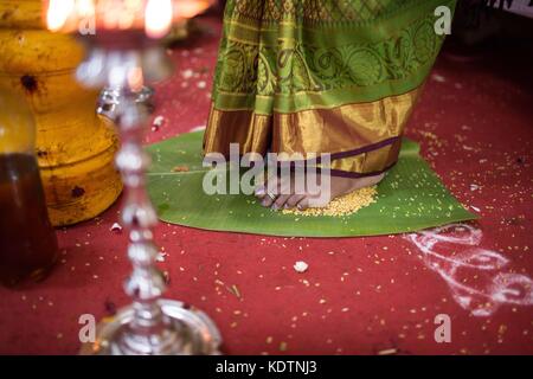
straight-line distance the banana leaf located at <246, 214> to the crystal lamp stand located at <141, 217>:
0.36 metres.
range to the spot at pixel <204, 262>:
1.21 metres.
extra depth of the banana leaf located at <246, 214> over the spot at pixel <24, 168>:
0.19 metres.
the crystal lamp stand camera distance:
0.96 metres.
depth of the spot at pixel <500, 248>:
1.25 metres.
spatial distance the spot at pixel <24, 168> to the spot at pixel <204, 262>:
0.29 metres.
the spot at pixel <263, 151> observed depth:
1.31 metres.
